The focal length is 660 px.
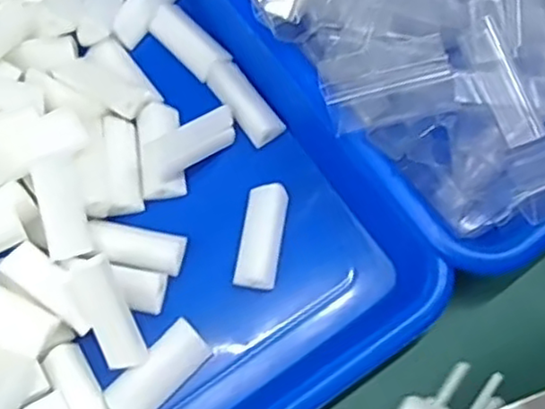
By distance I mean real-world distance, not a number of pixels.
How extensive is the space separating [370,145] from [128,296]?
0.409 feet

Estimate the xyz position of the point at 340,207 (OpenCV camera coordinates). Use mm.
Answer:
(32, 1, 319)

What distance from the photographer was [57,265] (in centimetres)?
28.7

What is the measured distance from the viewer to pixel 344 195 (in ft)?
1.043

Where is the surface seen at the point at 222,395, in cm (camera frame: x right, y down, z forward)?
(-2.1, 7.9, 28.5)

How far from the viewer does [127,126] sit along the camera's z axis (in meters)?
0.320

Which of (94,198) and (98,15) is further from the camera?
(98,15)

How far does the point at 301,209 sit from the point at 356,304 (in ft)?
0.169

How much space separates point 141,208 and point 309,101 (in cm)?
9.3

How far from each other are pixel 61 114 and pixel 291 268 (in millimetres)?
126

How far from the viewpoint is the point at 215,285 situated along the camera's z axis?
0.302 metres

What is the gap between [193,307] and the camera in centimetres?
29.7

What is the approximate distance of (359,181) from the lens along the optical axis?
30.6 cm

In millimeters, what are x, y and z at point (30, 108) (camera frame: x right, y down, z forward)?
(-109, -43, 295)

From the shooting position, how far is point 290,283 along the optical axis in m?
0.307

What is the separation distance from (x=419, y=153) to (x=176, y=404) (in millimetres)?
150

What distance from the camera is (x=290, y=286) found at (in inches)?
12.07

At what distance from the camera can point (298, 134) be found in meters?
0.326

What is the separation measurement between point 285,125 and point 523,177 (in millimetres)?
114
